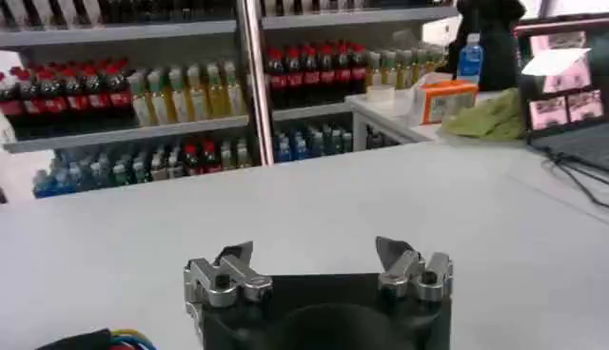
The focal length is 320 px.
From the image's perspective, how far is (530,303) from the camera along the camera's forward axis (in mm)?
284

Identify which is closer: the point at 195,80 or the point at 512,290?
the point at 512,290

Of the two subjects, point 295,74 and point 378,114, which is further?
point 295,74

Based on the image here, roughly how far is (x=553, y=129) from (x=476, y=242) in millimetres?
452

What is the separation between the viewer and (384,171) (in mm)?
567

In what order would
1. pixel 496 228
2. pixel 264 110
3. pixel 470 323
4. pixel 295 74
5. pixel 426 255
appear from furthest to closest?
pixel 295 74
pixel 264 110
pixel 496 228
pixel 426 255
pixel 470 323

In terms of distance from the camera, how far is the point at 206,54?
4.916ft

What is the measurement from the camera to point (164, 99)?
1225mm

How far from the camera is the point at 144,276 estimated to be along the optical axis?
0.350 m

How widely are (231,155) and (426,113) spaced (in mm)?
848

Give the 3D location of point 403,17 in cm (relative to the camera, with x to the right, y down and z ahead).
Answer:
(40.2, -68.6, 131.5)

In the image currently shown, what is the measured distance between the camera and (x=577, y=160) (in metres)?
0.546

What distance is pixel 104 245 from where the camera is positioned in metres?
0.407

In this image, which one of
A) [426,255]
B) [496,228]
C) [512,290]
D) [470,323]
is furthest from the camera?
[496,228]

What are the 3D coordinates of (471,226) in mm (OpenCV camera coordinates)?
(208, 58, 398)

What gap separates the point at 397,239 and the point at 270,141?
941mm

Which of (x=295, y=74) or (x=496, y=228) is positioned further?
(x=295, y=74)

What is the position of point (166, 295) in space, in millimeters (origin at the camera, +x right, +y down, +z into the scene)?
(-147, 118, 323)

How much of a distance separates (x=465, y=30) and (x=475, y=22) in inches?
1.67

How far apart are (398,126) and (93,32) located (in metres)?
1.086

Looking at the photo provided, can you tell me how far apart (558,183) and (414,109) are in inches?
17.07

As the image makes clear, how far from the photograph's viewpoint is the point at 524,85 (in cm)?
62.9

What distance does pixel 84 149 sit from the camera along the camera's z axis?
1.401 meters
